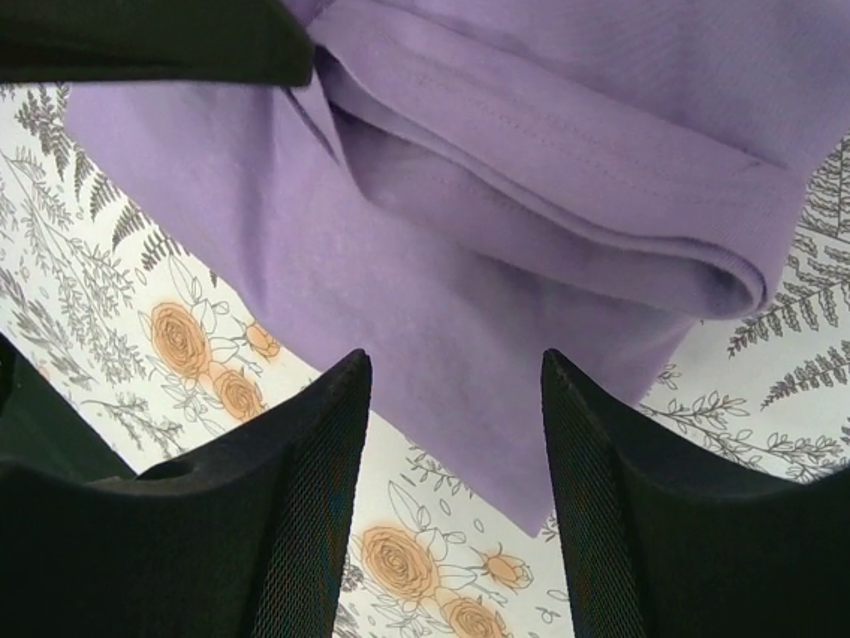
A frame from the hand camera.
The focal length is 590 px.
Prompt: If the robot grabbed at the view's centre and missed the flowered cover located at <823, 382>, which way should the next attempt move, left or right?
Response: right

Prompt: Would the part of the flowered cover located at <823, 382> survive a crop that discards the left half of the image?
Response: yes

Prompt: Suppose a half-photo thumbnail must include the part of the lilac cloth located at <570, 150>. Which half, left or right, should it show?
Response: right

